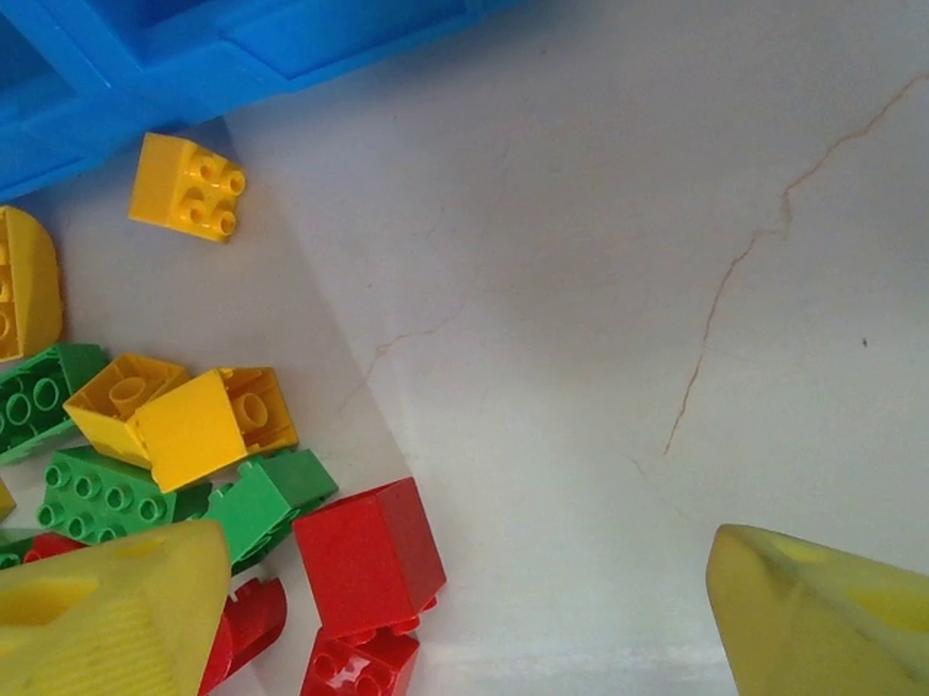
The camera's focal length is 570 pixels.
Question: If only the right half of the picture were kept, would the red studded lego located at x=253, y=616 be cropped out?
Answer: yes

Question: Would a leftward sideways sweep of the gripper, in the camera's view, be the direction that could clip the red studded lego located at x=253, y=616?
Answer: yes

